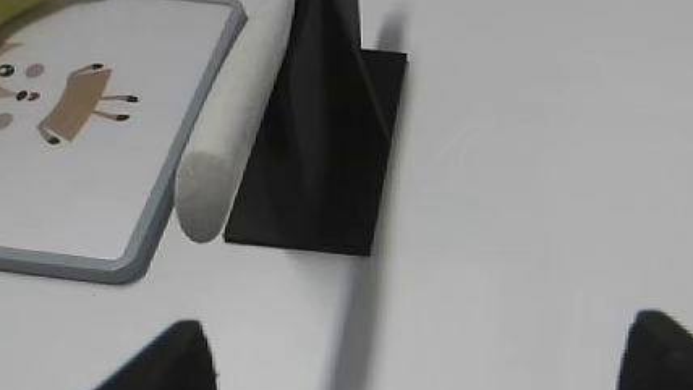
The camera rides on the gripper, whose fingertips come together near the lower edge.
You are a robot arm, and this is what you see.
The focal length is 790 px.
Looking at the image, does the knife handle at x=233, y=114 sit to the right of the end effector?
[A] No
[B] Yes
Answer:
A
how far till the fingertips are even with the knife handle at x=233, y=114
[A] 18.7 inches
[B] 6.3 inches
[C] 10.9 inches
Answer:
B
